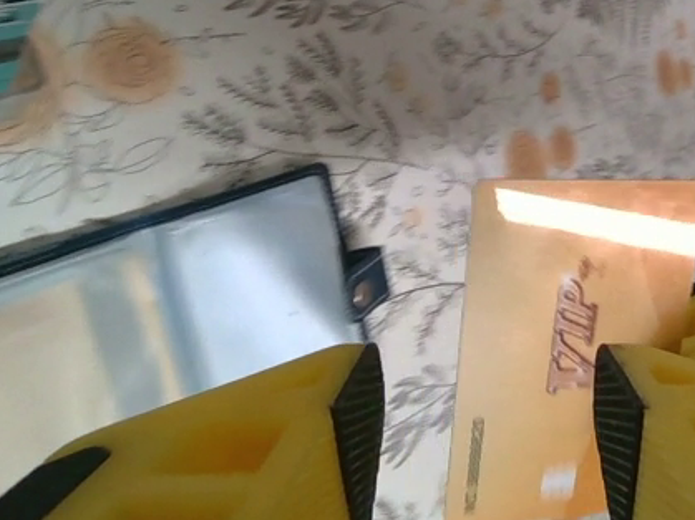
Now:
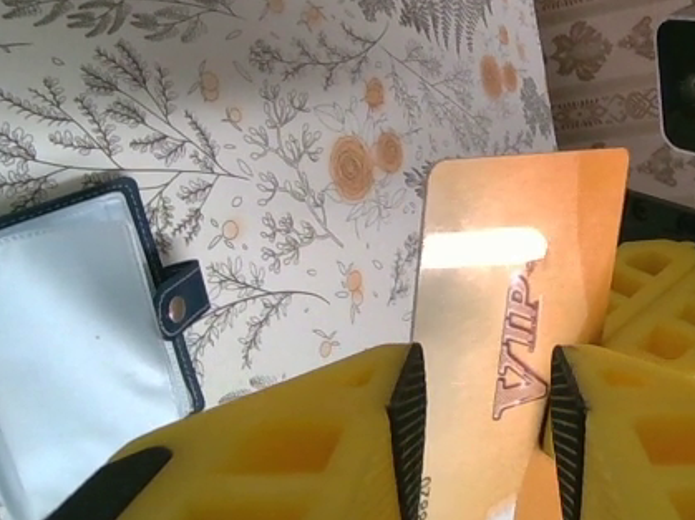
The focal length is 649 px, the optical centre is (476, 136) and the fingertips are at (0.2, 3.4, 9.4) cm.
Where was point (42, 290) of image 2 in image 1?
[250, 265]
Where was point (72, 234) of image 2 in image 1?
[275, 214]
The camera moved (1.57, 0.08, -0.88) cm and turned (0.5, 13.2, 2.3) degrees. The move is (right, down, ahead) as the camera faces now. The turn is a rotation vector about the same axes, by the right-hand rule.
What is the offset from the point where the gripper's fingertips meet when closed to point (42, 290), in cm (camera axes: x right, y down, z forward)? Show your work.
In image 1: (250, 265)
Lens distortion: small, but the parallax is too slight for a reliable depth
Depth by eye ~ 21.4 cm
Right of the camera ~ -14.5 cm
Down from the camera ~ 5.2 cm
From the fingertips = (right, down, depth) - fingertips = (-14.5, 5.2, 21.4) - (0.2, 3.4, 9.4) = (-14.7, 1.8, 12.0) cm
Would closing now pinch that exact spot? no
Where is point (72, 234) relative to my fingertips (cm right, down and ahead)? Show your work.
In image 1: (275, 214)
Lens distortion: too large to triangulate
Depth by eye ~ 22.4 cm
Right of the camera ~ -14.2 cm
Down from the camera ~ 3.4 cm
From the fingertips = (right, down, depth) - fingertips = (-14.2, 3.4, 22.4) - (0.2, 3.4, 9.4) = (-14.4, 0.0, 13.0) cm
Would closing now pinch that exact spot? no
